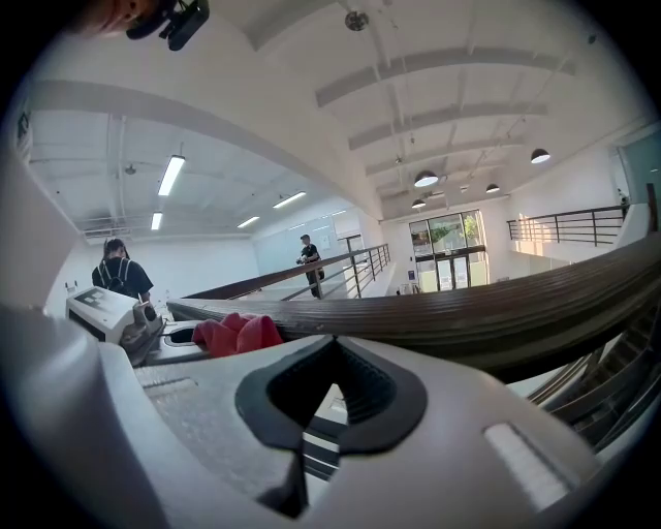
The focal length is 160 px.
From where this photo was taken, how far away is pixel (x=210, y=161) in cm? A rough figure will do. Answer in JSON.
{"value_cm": 262}
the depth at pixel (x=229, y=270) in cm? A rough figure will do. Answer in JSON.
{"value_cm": 579}
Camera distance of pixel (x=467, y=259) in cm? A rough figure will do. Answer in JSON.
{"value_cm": 606}
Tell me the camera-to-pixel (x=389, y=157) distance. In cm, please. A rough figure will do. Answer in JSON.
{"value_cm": 410}
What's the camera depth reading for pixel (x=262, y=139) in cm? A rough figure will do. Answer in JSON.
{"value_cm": 106}
